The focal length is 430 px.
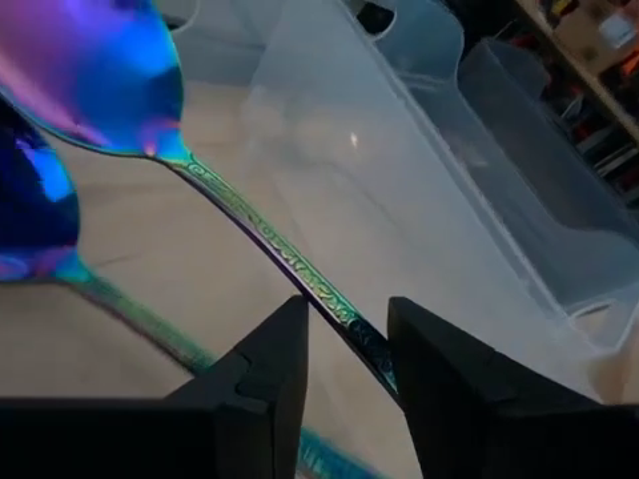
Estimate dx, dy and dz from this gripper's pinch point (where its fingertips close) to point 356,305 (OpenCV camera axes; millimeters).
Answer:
(7, 9, 82)

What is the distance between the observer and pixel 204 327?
0.144 m

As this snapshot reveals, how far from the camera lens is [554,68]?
239.0 cm

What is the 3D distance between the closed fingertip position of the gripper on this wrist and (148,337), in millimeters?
66

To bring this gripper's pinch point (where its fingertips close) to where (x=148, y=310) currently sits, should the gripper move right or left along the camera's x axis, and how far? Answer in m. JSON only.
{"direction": "left", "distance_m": 0.063}

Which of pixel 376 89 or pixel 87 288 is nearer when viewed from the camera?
pixel 87 288

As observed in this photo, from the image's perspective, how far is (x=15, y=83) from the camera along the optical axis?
8.8 cm

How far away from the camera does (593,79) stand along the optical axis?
2169 mm

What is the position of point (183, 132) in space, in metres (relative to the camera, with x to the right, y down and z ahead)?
(-0.059, -0.046, 0.185)

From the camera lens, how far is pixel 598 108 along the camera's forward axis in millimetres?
2242

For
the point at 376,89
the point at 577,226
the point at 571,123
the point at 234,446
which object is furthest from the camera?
the point at 571,123

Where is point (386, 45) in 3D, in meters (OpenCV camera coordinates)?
(0.041, -0.120, 0.267)

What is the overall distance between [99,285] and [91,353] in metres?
0.021

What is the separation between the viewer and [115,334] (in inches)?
4.95

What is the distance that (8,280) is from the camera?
4.48 inches

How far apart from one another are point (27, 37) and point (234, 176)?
0.349 ft

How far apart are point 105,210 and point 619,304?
0.707 feet

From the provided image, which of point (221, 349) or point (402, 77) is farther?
point (402, 77)

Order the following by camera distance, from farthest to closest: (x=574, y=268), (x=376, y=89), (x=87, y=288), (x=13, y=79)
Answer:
(x=574, y=268) > (x=376, y=89) > (x=87, y=288) > (x=13, y=79)

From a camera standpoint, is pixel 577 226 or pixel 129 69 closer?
pixel 129 69

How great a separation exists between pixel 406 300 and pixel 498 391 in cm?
4.2

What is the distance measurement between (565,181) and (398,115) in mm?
166

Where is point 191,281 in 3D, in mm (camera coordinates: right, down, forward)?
(-45, 15, 151)

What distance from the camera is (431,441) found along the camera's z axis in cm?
7.6

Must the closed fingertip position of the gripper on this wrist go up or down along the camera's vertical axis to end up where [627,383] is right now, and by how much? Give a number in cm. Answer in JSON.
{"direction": "down", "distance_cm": 8.9}

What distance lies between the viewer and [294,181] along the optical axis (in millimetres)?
212

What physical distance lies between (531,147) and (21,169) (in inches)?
10.55
